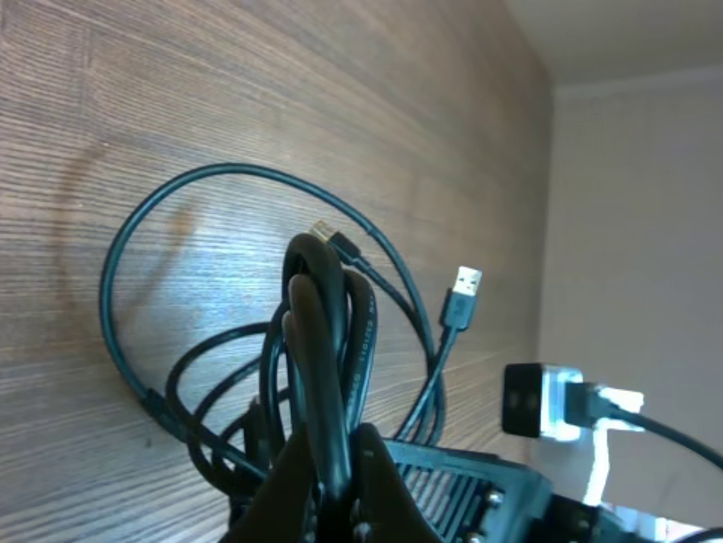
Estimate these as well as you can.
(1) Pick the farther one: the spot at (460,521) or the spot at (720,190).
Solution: the spot at (720,190)
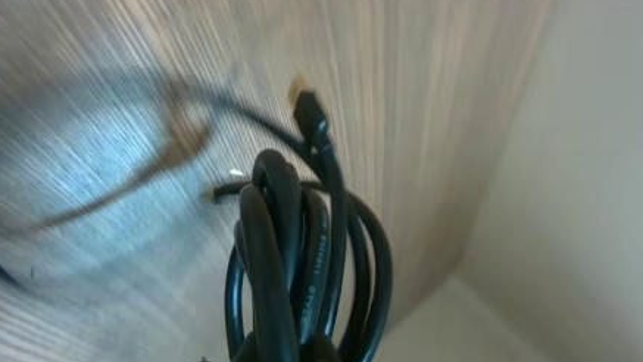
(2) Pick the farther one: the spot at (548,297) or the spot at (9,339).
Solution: the spot at (548,297)
